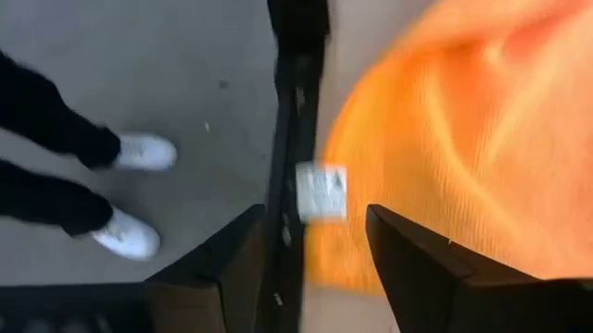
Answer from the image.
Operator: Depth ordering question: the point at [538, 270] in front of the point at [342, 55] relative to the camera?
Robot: yes
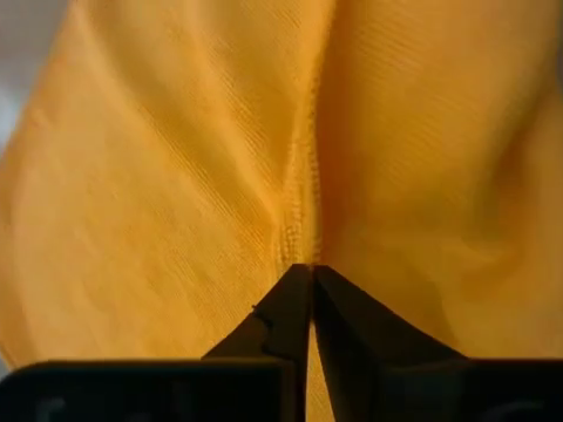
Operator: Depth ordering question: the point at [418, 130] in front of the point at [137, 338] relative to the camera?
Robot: yes
